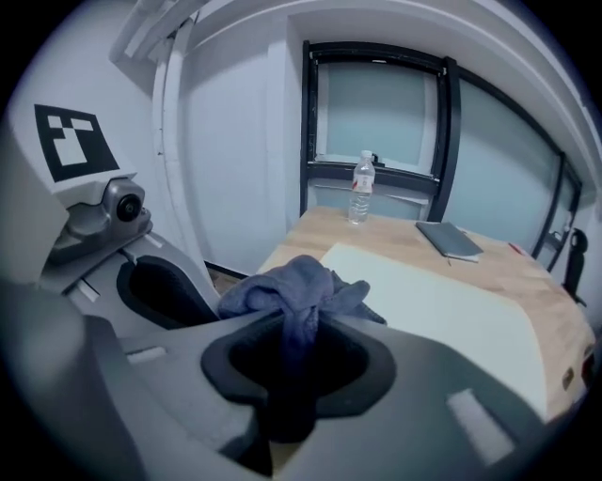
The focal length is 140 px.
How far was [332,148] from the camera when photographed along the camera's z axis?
834mm

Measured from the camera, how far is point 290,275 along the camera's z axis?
10.9 centimetres

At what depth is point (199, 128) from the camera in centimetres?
65.4

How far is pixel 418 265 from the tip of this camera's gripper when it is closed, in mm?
308

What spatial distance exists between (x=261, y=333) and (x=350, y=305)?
7.9 cm

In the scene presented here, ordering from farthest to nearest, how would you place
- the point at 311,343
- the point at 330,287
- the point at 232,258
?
the point at 232,258
the point at 330,287
the point at 311,343

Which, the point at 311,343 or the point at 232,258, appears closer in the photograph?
the point at 311,343

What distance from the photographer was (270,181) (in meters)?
0.695

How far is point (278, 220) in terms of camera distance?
789mm

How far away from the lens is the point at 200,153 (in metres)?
0.739

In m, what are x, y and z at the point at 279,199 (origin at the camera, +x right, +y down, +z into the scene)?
(-0.115, -0.216, 0.726)

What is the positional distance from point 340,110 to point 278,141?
51.8 centimetres

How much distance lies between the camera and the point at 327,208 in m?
0.611

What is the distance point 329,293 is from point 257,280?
5.9 cm

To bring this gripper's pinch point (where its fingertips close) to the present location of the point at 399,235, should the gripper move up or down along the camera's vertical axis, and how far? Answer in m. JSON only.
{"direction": "up", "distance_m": 0.070}

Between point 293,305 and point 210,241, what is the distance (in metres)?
1.282

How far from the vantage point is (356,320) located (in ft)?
0.269

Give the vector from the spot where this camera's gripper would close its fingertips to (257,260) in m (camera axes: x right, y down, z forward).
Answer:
(-0.323, 0.095, 0.914)

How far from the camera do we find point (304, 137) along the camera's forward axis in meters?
0.762

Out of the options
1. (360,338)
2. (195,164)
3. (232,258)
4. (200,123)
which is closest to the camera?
(360,338)

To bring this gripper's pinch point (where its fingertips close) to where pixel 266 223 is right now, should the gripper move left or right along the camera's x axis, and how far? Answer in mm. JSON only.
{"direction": "left", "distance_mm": 202}

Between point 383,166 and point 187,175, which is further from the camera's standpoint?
point 187,175

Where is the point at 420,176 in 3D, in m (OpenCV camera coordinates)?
(0.735, -0.400, 0.681)

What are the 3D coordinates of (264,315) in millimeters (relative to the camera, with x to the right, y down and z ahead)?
(-26, 52, 90)

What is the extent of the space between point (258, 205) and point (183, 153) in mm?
757

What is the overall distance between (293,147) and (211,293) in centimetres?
82.7

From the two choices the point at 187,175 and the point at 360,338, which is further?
the point at 187,175
